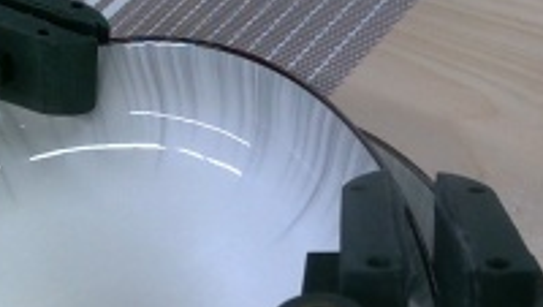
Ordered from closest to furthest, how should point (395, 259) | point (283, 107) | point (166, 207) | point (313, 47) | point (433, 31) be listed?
point (395, 259), point (283, 107), point (166, 207), point (433, 31), point (313, 47)

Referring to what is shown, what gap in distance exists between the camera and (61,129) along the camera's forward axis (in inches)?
6.95

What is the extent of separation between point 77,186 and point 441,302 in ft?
0.403

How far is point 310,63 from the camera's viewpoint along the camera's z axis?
218 millimetres

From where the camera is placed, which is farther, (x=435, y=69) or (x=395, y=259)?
(x=435, y=69)

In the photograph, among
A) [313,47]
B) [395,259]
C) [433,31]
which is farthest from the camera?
[313,47]

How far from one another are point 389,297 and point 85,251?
12.6cm

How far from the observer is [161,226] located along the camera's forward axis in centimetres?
17.2

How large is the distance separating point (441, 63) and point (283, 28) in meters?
0.073

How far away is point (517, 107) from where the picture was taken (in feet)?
0.539

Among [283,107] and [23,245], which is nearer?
[283,107]

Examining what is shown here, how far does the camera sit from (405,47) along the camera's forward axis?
0.201m

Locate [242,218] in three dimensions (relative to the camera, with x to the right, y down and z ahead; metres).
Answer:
(-0.007, 0.018, 0.161)

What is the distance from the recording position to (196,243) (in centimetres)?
16.8

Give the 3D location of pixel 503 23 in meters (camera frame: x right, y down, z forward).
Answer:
(0.076, -0.043, 0.187)

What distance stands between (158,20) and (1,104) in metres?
0.122

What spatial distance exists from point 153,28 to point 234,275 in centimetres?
16.0

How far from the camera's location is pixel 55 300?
0.181 m

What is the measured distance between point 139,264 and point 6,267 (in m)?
0.039

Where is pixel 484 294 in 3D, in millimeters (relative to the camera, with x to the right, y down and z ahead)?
(27, 18, 72)

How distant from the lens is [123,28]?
299mm

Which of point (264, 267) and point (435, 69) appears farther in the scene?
point (435, 69)

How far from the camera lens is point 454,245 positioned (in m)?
0.081
